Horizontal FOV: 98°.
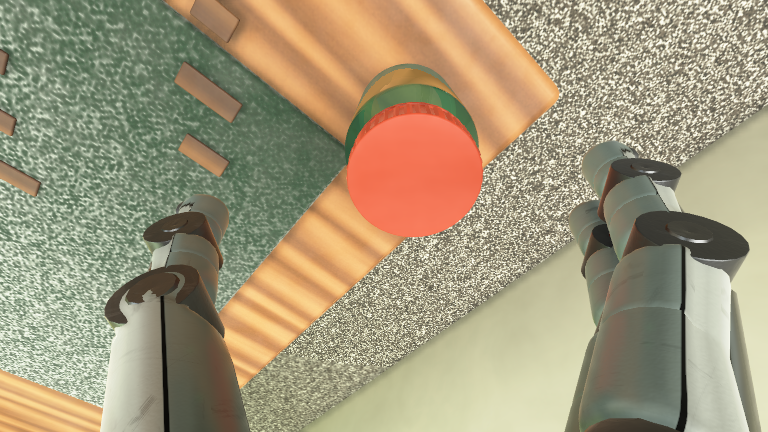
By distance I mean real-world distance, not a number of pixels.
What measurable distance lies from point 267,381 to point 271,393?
0.104 metres

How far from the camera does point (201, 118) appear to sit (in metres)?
0.279

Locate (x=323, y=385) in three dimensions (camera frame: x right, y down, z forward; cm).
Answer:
(-30.6, 85.8, 169.8)

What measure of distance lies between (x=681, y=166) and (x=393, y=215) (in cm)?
127.0

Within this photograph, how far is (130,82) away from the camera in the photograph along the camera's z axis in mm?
266

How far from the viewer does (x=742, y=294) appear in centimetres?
74.8

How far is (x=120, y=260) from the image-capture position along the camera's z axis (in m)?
0.361

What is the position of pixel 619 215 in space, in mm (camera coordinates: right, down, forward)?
(58, 0, 82)

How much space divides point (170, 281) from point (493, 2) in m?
0.994

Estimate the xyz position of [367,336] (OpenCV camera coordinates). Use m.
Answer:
(-0.074, 0.538, 1.498)

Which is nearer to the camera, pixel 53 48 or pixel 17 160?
pixel 53 48

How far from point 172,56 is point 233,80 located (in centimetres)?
4.6

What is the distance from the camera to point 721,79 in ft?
3.006

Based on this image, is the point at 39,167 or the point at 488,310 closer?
the point at 39,167

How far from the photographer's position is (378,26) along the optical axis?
248 millimetres

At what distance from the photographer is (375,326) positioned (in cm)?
146.3

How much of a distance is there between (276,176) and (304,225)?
0.060 meters

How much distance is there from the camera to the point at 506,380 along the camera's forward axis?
3.547ft

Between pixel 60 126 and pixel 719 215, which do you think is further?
pixel 719 215

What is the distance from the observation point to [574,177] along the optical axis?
1077 millimetres

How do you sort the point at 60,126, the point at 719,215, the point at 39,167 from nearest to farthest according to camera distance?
the point at 60,126
the point at 39,167
the point at 719,215

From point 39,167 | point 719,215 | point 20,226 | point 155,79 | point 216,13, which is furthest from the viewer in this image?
point 719,215

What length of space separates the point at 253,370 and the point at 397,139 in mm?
441
